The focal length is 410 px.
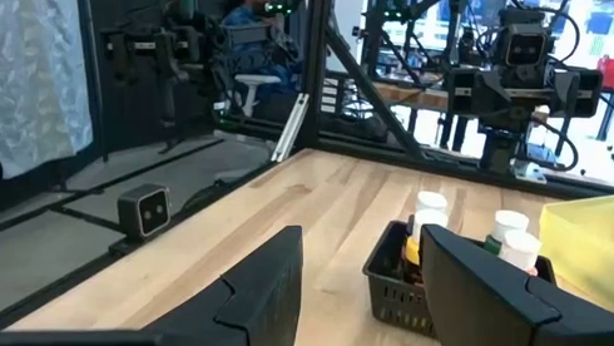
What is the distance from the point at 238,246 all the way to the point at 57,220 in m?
2.130

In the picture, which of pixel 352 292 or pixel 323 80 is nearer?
pixel 352 292

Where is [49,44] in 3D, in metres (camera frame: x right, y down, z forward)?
(-1.390, -0.695, 2.283)

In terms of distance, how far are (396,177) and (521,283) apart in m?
0.641

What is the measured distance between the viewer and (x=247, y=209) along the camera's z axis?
0.539m

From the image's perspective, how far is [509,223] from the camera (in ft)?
1.080

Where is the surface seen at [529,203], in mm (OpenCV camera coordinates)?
(361, 50, 638)

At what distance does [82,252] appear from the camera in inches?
75.27

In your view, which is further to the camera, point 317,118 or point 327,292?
point 317,118

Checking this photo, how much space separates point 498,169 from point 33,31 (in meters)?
2.388

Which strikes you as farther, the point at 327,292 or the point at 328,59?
the point at 328,59

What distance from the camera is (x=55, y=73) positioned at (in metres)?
2.354

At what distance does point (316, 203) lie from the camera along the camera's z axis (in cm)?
57.3

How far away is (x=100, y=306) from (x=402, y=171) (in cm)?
53.8

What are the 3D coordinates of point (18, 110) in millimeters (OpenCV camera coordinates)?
(-1485, -319, 2178)

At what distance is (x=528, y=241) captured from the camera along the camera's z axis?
0.971 feet

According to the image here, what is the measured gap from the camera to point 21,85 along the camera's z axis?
2.177 meters

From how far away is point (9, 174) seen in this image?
218.7 centimetres

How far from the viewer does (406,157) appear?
756mm

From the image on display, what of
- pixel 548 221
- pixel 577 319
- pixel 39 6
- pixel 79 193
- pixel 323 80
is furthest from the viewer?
pixel 79 193

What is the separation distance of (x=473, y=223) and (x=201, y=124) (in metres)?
0.624

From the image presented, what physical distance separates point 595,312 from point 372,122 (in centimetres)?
82.6

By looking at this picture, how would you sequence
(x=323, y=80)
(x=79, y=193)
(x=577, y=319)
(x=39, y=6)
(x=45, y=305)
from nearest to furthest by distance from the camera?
1. (x=577, y=319)
2. (x=45, y=305)
3. (x=323, y=80)
4. (x=39, y=6)
5. (x=79, y=193)
